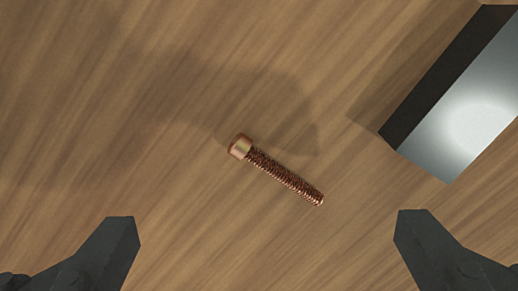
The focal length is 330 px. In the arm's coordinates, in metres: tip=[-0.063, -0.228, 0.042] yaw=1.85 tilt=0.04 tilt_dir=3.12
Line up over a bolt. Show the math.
Bolt: pixel (273, 168)
Going straight down, the gripper lands at: (263, 174)
Gap right in the image: about 0.004 m
Gap up in the image: about 0.006 m
Image right, in the arm's axes = (cos(yaw), sin(yaw)) = (cos(1.85), sin(1.85)) = (-0.276, 0.961)
Image up, in the arm's axes = (-sin(yaw), cos(yaw)) = (-0.961, -0.276)
Move = gap right * image right + gap up * image up = 0.004 * (-0.276, 0.961) + 0.006 * (-0.961, -0.276) = (-0.007, 0.002) m
New position = tip + move = (-0.063, -0.228) + (-0.007, 0.002) = (-0.070, -0.226) m
Length of the move = sqrt((-0.007)^2 + 0.002^2) = 0.007 m
Lined up before the move (within 0.02 m)? 0.007 < 0.02, so yes
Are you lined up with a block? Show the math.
Block: pixel (461, 97)
Going straight down, the gripper lands at: (263, 174)
Gap right in the image: about 0.062 m
Gap up in the image: about 0.035 m
Image right, in the arm's axes = (cos(yaw), sin(yaw)) = (cos(1.85), sin(1.85)) = (-0.276, 0.961)
Image up, in the arm's axes = (-sin(yaw), cos(yaw)) = (-0.961, -0.276)
Move = gap right * image right + gap up * image up = 0.062 * (-0.276, 0.961) + 0.035 * (-0.961, -0.276) = (-0.051, 0.050) m
New position = tip + move = (-0.063, -0.228) + (-0.051, 0.050) = (-0.114, -0.178) m
Length of the move = sqrt((-0.051)^2 + 0.050^2) = 0.071 m
Lined up (within 0.02 m)? 0.071 >= 0.02, so no
